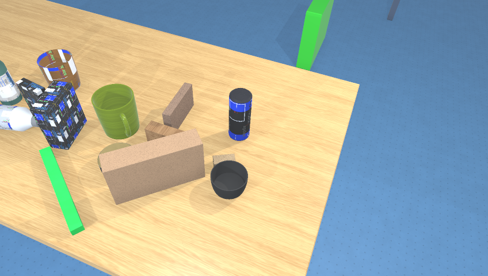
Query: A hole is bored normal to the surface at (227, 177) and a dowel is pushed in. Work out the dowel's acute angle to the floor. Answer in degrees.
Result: 90
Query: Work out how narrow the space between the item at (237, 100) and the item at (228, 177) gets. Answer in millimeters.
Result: 94
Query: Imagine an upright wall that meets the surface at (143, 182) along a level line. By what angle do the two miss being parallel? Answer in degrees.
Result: 0
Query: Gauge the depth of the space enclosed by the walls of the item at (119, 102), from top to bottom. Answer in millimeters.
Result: 99
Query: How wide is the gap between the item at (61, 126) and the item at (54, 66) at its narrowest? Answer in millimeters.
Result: 101
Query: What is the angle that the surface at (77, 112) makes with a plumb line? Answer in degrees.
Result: 0
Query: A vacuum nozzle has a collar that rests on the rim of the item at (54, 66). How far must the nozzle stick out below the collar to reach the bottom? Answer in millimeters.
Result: 89
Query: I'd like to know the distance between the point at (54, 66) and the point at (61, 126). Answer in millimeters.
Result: 281
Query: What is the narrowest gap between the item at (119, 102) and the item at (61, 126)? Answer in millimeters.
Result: 47
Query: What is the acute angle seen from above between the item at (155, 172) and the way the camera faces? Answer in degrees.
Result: 64
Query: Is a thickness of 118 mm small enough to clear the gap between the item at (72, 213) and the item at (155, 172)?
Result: No
